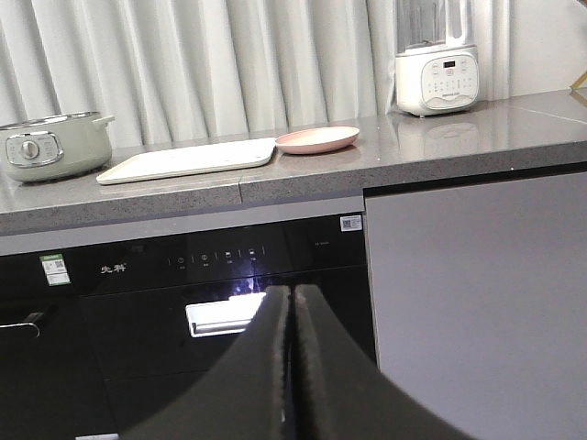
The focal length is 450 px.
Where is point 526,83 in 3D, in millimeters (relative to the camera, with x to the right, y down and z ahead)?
(704, -369, 1374)

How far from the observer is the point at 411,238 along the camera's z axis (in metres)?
0.856

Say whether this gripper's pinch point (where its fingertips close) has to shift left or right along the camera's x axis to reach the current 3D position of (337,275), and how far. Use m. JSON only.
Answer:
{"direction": "right", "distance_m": 0.090}

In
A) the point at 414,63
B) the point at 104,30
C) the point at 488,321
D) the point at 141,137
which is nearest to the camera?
the point at 488,321

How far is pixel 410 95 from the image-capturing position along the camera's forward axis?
3.963ft

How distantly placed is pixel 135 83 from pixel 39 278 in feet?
2.403

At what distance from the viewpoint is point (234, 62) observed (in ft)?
4.496

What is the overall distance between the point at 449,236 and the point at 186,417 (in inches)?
33.32

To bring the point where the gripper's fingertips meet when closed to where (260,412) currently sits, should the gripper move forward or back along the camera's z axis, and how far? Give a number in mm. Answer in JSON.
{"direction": "back", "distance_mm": 61}

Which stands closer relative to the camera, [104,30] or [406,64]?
[406,64]

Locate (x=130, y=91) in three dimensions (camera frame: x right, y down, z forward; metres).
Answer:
(-0.502, -0.361, 1.431)

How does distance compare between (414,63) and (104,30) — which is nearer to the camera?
(414,63)

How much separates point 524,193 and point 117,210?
2.433 feet

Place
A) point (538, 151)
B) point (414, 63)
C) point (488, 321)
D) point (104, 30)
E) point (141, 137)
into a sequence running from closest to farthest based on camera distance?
1. point (538, 151)
2. point (488, 321)
3. point (414, 63)
4. point (104, 30)
5. point (141, 137)

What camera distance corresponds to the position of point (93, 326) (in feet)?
3.119

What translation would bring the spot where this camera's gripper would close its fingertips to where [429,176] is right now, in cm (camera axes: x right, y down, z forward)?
(24.6, -8.3, 69.1)

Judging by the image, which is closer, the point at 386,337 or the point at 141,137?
the point at 386,337

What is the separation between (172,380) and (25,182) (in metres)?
0.587

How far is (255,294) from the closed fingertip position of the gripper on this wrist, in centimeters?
80.3

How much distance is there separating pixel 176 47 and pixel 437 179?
908 mm

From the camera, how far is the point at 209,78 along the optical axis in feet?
4.609

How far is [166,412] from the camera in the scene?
64 mm

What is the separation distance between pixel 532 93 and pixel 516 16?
22.6cm

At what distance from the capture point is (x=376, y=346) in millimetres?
939

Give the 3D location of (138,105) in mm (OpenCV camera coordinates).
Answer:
(-485, -321, 1455)

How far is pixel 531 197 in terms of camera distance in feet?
2.699

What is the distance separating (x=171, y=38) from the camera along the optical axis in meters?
1.354
